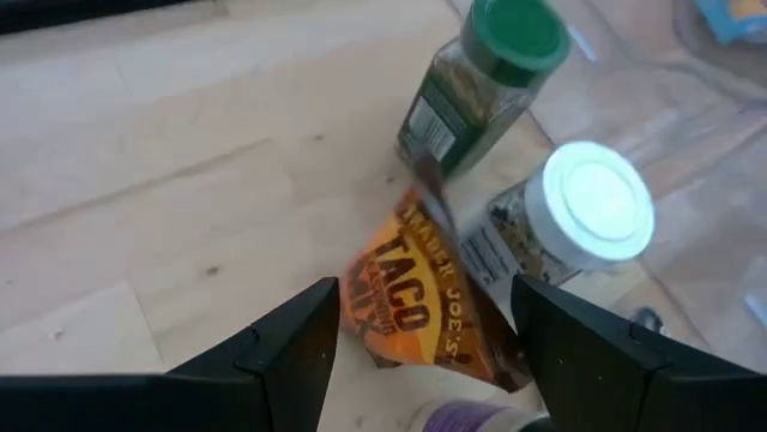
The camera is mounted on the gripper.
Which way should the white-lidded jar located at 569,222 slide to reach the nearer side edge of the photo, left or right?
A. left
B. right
B.

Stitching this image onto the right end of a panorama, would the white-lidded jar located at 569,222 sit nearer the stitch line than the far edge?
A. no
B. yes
A.

